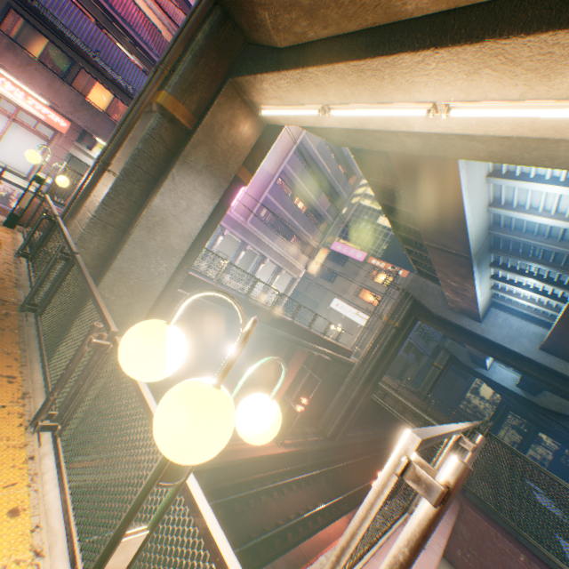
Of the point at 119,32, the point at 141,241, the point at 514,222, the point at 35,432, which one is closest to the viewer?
the point at 35,432

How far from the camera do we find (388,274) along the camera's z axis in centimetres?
3762

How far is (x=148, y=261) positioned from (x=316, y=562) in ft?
23.3

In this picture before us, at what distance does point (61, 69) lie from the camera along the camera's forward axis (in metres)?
15.0

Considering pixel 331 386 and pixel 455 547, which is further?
pixel 331 386

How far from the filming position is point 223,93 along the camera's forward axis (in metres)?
7.21

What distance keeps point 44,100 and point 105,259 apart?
1313 centimetres

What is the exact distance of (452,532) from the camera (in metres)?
4.91

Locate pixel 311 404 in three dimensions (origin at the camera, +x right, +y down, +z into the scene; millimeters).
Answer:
(2307, 10249, 24203)

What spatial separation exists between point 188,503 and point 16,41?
2180 centimetres

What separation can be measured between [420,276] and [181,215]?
20.8m

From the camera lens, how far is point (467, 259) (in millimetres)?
12242

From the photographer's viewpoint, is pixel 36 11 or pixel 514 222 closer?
pixel 514 222

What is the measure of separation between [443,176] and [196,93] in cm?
711

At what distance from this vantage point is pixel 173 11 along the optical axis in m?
19.3

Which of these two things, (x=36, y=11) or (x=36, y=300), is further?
(x=36, y=11)

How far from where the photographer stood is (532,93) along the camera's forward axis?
3590 mm

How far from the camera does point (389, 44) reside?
4.30m

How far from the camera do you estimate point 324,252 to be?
31.9m

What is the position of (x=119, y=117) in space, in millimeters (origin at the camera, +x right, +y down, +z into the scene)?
(-10036, -10144, 17312)

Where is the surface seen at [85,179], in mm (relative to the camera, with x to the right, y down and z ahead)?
(-4987, -2644, 7141)

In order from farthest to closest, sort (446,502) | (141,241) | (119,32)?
1. (119,32)
2. (141,241)
3. (446,502)

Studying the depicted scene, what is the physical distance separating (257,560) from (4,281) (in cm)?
1353
